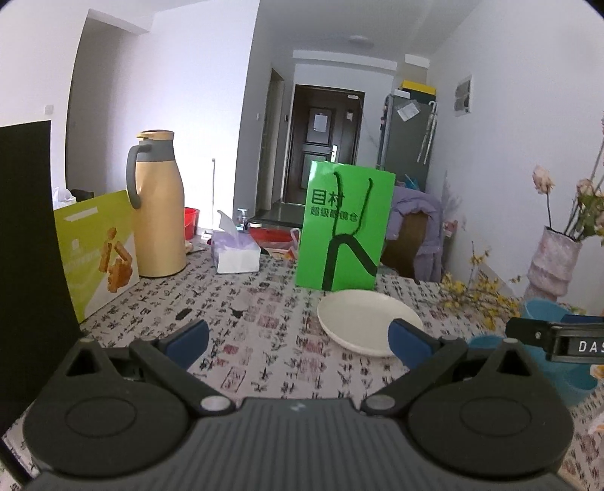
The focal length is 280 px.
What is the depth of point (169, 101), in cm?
269.0
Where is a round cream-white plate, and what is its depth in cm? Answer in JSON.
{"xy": [355, 317], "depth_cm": 56.1}
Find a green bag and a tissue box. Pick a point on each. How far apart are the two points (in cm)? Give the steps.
Green bag: pixel (349, 200), depth ≈ 58.6 cm
Tissue box: pixel (233, 254), depth ≈ 66.2 cm
Difference in the image plane ≈ 28.6 cm
Depth difference = 66.2 − 58.6 = 7.6 cm
Total distance = √(difference in the image plane² + depth difference²) = √(28.6² + 7.6²) = 29.6 cm
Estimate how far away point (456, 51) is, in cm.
201.1
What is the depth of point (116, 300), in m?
0.49
